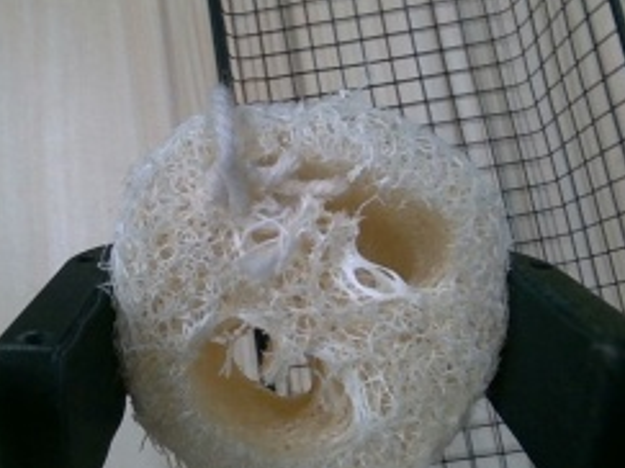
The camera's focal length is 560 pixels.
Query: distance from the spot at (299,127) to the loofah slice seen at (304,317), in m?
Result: about 0.03m
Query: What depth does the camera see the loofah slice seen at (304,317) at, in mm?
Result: about 77mm
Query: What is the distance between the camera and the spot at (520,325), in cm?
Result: about 8cm
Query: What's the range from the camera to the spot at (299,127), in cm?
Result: about 8cm
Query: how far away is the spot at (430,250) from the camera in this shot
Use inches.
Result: about 3in
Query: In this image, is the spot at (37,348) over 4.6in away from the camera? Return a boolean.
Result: false
